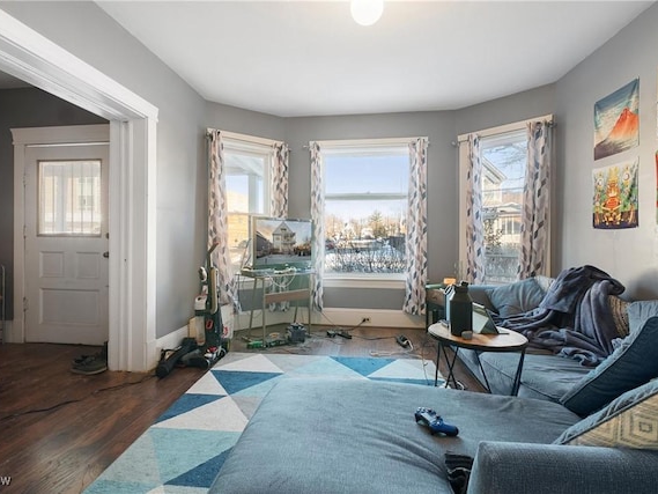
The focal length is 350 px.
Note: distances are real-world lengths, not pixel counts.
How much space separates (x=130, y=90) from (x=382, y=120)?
289cm

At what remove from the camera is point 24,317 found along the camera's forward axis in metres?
3.62

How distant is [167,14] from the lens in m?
2.44

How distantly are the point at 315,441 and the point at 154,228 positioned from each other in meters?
2.49

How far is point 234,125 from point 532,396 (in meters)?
3.93

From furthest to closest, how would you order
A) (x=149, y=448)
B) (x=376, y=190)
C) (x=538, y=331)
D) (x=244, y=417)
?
(x=376, y=190) > (x=538, y=331) > (x=244, y=417) > (x=149, y=448)

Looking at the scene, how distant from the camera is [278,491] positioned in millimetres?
941

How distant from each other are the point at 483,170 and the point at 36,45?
4135 mm

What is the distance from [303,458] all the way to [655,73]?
318 centimetres

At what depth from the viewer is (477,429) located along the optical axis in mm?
1355

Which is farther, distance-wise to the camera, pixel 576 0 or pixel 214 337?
pixel 214 337

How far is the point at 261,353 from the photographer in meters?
3.49

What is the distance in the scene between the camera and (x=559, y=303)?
272 cm

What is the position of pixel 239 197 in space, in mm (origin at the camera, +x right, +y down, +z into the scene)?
(-1113, -620, 4361)

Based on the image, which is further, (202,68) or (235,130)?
(235,130)

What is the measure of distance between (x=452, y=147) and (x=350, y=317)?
2478 millimetres

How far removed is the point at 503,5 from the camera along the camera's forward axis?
2410mm

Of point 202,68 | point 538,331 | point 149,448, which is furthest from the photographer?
point 202,68

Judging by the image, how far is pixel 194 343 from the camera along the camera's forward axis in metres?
3.40

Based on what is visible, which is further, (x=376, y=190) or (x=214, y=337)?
(x=376, y=190)

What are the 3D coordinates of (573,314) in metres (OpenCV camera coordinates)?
(1.80, 0.50, 2.68)

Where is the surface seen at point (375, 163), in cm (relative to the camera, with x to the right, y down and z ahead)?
(60, -109, 465)

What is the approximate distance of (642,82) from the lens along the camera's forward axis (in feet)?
8.36
